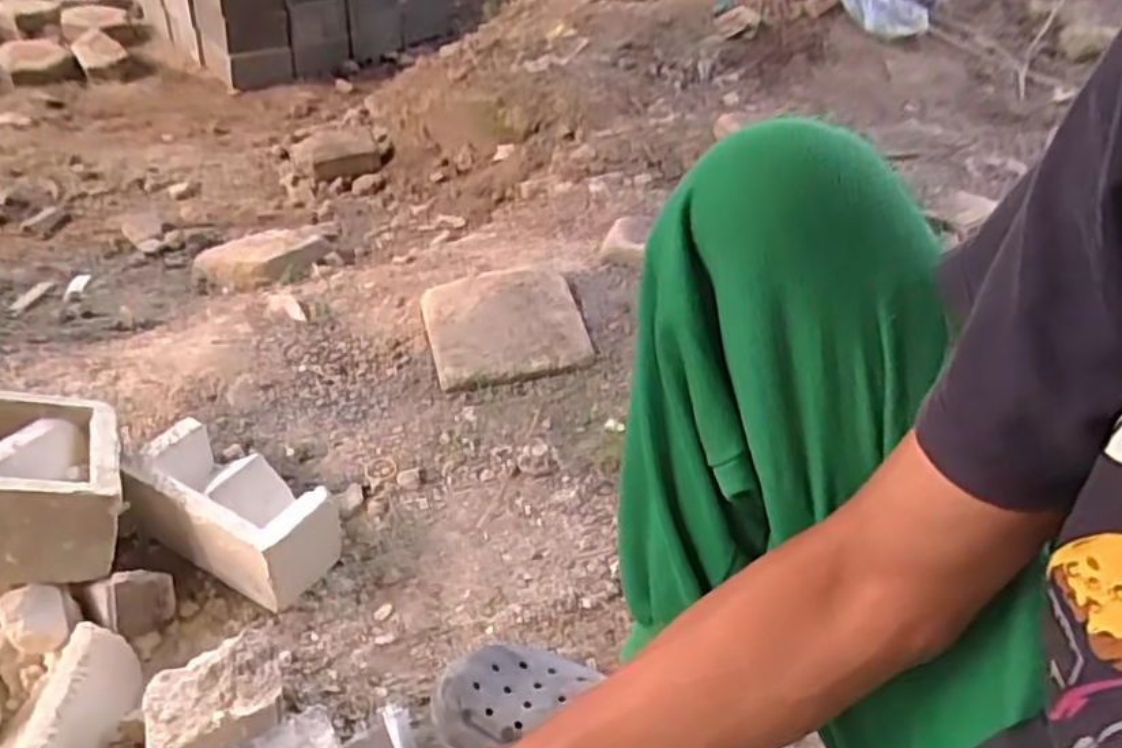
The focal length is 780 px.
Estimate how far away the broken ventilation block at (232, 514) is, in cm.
81.4
